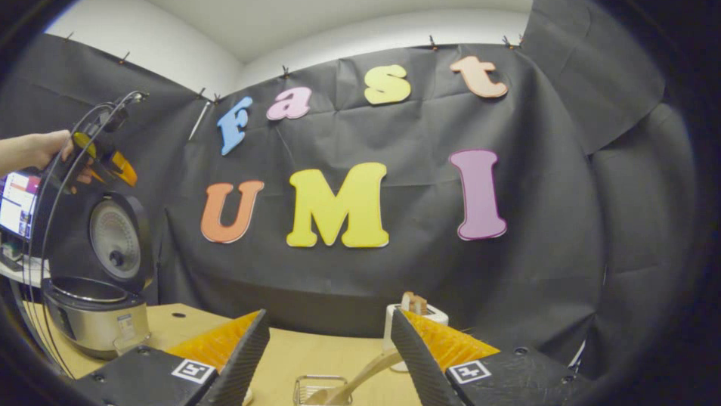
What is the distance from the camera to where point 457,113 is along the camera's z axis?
0.80 m

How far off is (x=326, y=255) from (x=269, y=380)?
0.48 metres

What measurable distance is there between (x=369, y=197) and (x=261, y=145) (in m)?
0.61

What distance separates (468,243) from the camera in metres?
0.66

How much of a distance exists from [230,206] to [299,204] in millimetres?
358

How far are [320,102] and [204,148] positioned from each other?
2.427ft

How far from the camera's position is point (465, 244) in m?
0.66

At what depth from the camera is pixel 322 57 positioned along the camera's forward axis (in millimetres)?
1837

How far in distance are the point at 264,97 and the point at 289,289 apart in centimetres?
113.4

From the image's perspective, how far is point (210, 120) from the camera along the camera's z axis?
4.198 feet

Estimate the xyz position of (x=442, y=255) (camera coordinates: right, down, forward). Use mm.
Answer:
(239, 165, 672)

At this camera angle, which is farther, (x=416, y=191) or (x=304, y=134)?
(x=304, y=134)

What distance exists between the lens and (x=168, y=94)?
3.343 feet

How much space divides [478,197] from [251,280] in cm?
83.2

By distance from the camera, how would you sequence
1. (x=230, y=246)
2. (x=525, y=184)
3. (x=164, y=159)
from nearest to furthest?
(x=525, y=184) → (x=230, y=246) → (x=164, y=159)

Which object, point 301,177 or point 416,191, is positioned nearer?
point 416,191

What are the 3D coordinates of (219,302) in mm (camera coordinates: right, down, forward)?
(-573, 462, 822)

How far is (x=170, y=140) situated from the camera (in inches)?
43.27

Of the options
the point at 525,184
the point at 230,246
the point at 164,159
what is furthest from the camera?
the point at 164,159

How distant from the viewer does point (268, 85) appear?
123.4 centimetres

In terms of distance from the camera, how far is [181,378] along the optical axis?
4.8 cm

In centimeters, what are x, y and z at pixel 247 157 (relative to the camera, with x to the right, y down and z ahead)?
(-51.2, -24.9, 104.6)

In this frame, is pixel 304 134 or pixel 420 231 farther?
pixel 304 134
